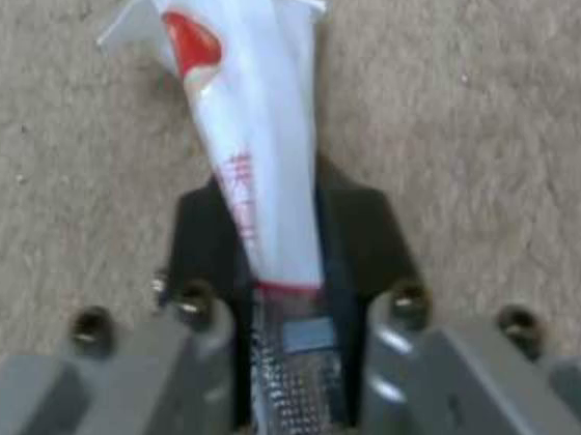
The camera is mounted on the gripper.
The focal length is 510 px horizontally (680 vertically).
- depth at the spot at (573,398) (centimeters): 7.6
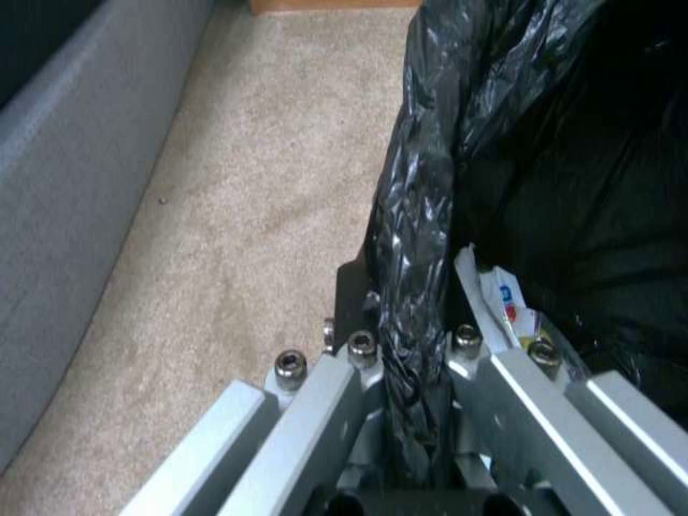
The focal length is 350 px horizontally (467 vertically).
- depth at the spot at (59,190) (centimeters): 39.8
